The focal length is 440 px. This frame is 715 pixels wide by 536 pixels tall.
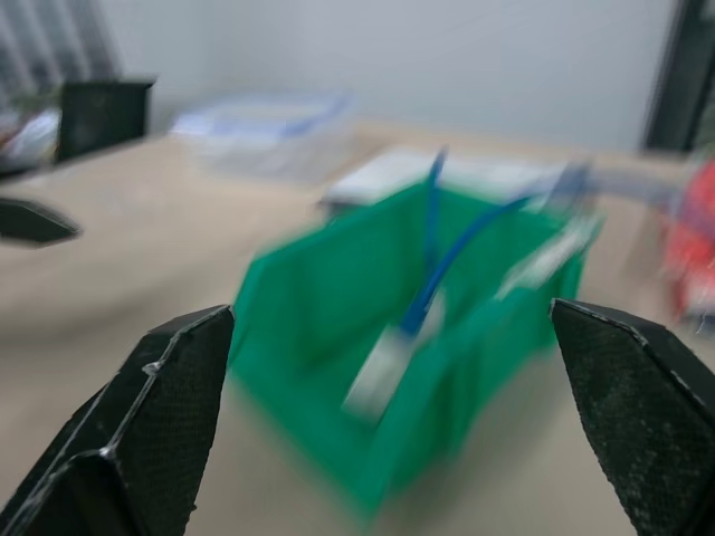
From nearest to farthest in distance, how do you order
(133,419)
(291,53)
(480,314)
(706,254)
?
(133,419) < (480,314) < (706,254) < (291,53)

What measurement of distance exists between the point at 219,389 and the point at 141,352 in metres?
0.021

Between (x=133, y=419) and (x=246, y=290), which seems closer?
(x=133, y=419)

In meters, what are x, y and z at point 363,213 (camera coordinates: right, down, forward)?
(0.007, -0.030, 0.241)

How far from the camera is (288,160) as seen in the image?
45.9 centimetres

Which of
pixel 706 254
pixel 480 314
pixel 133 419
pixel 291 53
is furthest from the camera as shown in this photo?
pixel 291 53

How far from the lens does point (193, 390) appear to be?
76 mm

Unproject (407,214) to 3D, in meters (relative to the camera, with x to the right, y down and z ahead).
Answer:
(0.033, -0.031, 0.257)

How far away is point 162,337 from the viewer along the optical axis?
0.075m

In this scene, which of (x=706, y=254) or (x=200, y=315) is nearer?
(x=200, y=315)

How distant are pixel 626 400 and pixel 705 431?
0.016 metres

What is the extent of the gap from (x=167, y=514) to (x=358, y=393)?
0.157m

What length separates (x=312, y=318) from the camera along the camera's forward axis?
0.233 m

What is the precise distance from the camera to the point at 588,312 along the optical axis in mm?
85

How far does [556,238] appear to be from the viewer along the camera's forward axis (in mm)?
218

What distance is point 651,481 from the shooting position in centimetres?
6.7

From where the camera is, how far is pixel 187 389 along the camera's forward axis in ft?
0.242

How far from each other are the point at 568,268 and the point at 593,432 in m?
0.149

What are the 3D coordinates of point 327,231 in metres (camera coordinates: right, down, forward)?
(-0.012, -0.019, 0.230)

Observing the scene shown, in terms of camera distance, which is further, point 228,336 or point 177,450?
point 228,336

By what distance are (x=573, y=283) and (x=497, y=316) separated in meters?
0.088

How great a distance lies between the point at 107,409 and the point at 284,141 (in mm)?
407

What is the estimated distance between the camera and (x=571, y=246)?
0.211 meters
